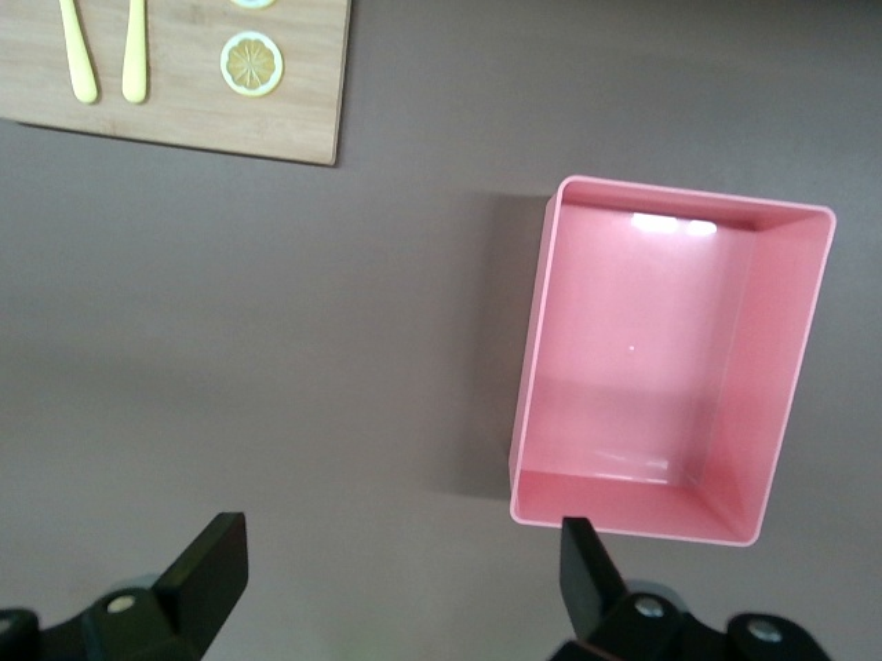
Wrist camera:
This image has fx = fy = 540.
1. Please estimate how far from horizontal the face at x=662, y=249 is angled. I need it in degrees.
0 degrees
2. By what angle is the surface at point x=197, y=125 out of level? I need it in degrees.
2 degrees
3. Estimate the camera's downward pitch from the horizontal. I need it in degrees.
80 degrees
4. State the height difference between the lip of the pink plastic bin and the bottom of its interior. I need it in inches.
4 inches
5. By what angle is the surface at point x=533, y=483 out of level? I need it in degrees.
86 degrees
